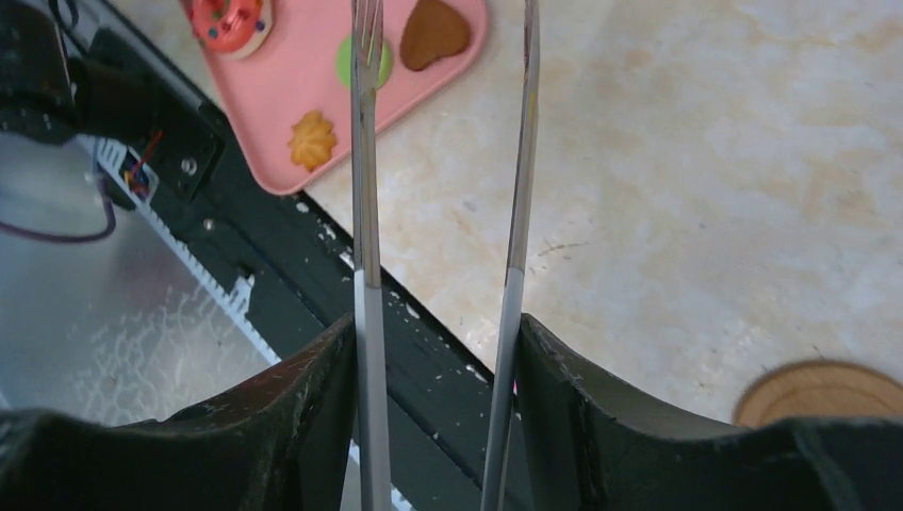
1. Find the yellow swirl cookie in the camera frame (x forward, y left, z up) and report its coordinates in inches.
13.8, 4.2, 3.5
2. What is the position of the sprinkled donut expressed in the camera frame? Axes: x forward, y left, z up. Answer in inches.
13.6, 6.6, 7.1
